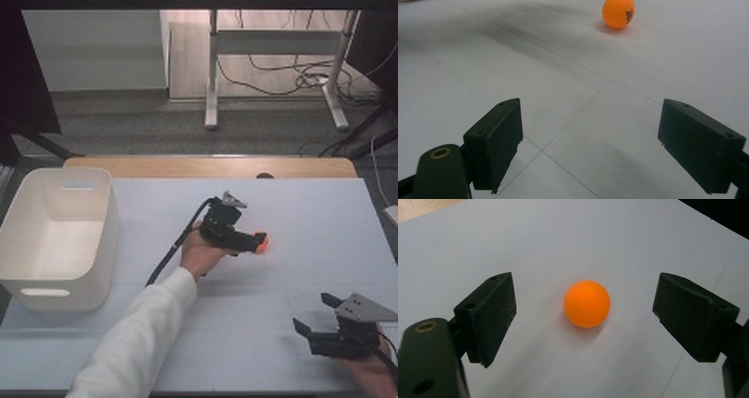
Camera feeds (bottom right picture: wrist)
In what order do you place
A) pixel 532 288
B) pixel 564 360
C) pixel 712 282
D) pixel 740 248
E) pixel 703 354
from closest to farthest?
pixel 703 354 < pixel 564 360 < pixel 532 288 < pixel 712 282 < pixel 740 248

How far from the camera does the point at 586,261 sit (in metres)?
0.205

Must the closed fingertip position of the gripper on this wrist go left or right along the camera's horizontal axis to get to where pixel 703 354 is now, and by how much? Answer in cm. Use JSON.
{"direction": "right", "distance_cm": 5.0}

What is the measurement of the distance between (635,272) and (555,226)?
0.113 m

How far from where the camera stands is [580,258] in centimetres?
20.7

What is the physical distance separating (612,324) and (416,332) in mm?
143

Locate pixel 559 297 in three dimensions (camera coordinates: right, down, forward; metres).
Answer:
(-0.013, -0.001, 0.175)

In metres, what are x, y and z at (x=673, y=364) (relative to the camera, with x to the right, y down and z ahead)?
(0.090, 0.060, 0.162)

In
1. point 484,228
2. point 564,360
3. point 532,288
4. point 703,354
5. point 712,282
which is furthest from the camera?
point 712,282

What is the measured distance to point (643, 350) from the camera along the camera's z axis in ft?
0.536

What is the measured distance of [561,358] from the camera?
0.147 metres

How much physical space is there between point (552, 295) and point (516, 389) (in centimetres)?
8.6

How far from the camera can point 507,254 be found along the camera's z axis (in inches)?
7.54

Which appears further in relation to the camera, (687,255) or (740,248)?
(740,248)

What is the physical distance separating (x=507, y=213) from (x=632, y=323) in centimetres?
19.8

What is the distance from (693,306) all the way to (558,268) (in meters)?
0.140

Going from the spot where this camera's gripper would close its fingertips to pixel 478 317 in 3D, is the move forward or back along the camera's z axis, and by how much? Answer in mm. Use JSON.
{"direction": "back", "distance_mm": 40}

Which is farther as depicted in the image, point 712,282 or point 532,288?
point 712,282

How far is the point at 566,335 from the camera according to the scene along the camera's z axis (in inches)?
6.21

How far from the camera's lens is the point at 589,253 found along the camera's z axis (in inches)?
8.38

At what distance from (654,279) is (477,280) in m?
0.191

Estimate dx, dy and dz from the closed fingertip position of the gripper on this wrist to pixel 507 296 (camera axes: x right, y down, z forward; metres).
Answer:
(-0.039, 0.004, -0.015)

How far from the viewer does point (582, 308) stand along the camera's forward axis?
0.137 m

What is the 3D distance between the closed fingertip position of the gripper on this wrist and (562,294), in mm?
72

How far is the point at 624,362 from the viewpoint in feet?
0.509

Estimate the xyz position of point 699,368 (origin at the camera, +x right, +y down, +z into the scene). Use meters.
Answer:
(0.117, 0.064, 0.164)

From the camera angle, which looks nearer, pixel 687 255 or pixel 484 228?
pixel 484 228
